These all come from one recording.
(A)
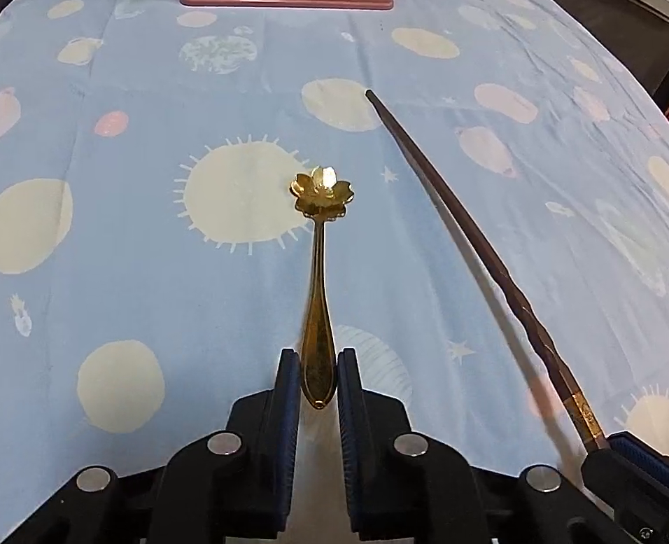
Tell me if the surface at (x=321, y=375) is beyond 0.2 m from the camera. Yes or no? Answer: no
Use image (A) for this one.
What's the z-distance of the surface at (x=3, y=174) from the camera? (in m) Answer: 0.170 m
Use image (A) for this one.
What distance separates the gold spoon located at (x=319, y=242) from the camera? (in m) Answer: 0.183 m
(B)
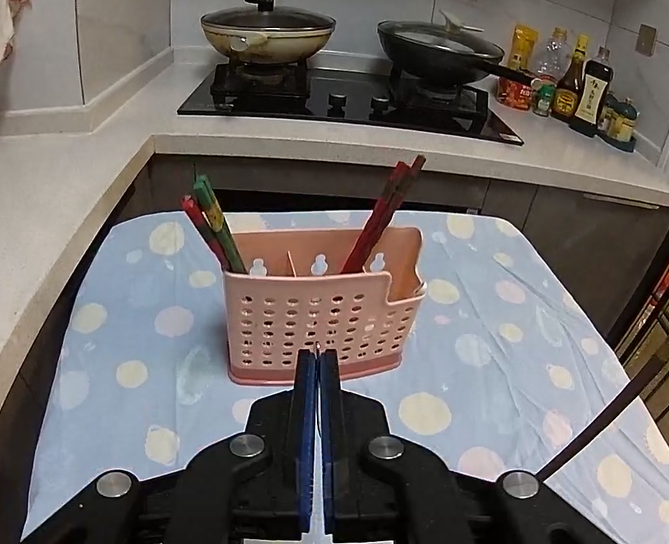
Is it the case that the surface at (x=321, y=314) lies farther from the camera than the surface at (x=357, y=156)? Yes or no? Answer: no
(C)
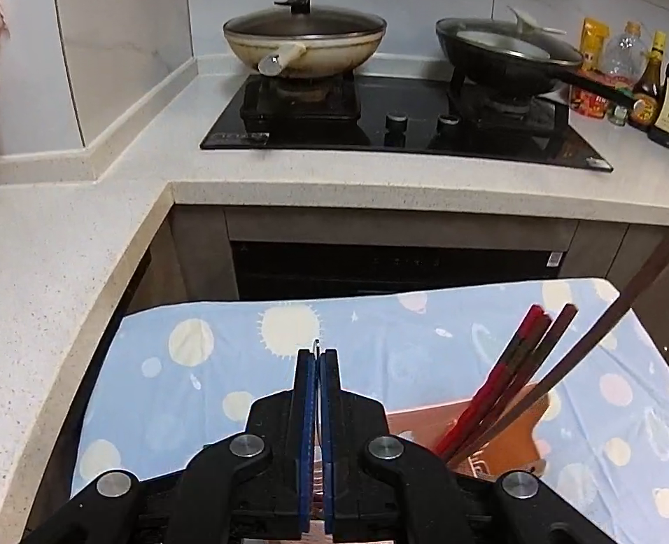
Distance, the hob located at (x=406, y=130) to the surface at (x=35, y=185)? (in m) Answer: 0.670 m
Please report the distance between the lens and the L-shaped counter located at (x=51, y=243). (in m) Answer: 0.486 m
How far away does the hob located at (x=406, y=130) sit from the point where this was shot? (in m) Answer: 0.738 m
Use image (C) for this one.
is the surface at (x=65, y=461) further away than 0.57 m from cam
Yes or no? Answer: no
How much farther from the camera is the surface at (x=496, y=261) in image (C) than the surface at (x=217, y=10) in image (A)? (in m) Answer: 0.441 m
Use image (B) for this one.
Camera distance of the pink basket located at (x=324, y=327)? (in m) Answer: 0.382 m
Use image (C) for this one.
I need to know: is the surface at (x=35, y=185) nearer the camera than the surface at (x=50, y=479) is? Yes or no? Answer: no
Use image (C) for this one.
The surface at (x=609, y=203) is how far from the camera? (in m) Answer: 0.611 m
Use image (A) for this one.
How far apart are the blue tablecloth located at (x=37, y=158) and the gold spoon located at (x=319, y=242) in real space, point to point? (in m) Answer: 0.154 m
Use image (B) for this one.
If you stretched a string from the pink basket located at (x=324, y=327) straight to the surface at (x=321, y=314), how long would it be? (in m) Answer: 0.017 m
